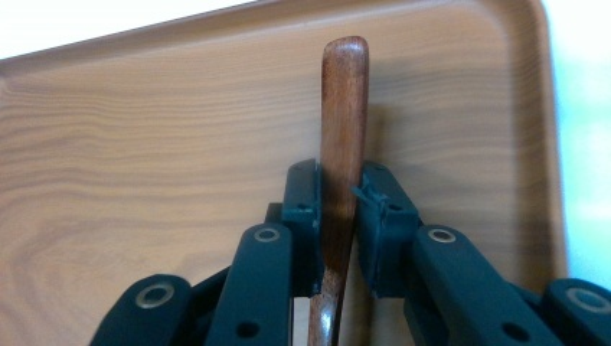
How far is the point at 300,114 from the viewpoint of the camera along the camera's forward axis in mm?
134

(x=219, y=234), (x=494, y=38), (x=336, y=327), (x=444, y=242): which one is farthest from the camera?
(x=219, y=234)

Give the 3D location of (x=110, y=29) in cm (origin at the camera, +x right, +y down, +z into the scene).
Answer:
(-13.5, -9.9, 21.5)

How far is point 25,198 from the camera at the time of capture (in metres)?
0.193

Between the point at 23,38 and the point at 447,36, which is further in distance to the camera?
the point at 23,38

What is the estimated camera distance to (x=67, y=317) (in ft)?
0.503

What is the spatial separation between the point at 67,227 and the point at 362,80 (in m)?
0.181

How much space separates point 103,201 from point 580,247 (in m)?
0.201

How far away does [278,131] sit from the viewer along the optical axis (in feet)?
0.444

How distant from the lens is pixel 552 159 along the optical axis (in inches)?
3.49

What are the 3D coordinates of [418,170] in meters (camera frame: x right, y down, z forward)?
(0.040, -0.001, 0.109)

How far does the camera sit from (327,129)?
8.3 cm

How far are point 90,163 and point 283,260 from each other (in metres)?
0.169

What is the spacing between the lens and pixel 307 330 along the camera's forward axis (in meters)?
0.094

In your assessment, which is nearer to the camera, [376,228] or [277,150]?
[376,228]

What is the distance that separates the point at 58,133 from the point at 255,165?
0.499 ft

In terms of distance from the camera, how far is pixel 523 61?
0.334 feet
